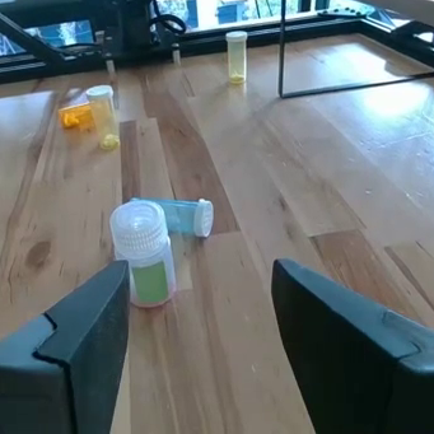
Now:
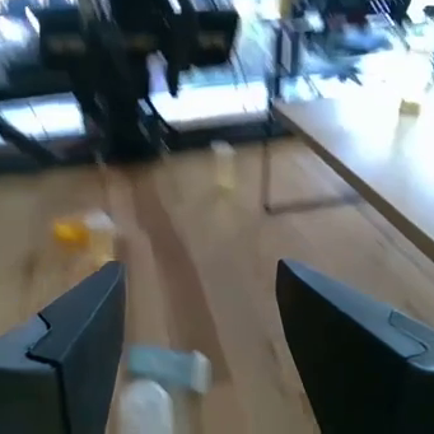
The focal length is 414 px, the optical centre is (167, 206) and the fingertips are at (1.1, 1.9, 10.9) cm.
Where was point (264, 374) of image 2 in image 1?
[273, 224]
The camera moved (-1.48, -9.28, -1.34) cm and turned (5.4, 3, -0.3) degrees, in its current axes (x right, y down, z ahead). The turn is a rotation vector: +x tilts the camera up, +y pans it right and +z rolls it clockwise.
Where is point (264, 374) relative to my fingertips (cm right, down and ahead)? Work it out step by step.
In image 1: (273, 224)
Lens distortion: small
Corrected for the turn = (273, 224) rotated by (-5.4, -3, 0.3) degrees = (251, 263)
Parallax in y = 263 - 374 = -111 px
Pixels from centre = 263 - 206 = 57 px
Depth = (focal length * move down - pixels from centre * move ahead) / parallax = (414 * (-9.28) - 57 * (-1.34)) / (-111) = (-3841.92 - (-76.38)) / (-111) = -3765.54 / (-111) = 33.9 cm
Right of the camera = (x - centre x) * depth / focal length = (264 - 167) * 33.9 / 414 = 7.9 cm
Down from the camera = (y - centre y) * depth / focal length = (374 - 206) * 33.9 / 414 = 13.8 cm
Offset = (right, down, depth) - fingertips = (7.9, 13.8, 33.9) - (1.1, 1.9, 10.9) = (6.8, 11.9, 23.0) cm
Between the fingers? no
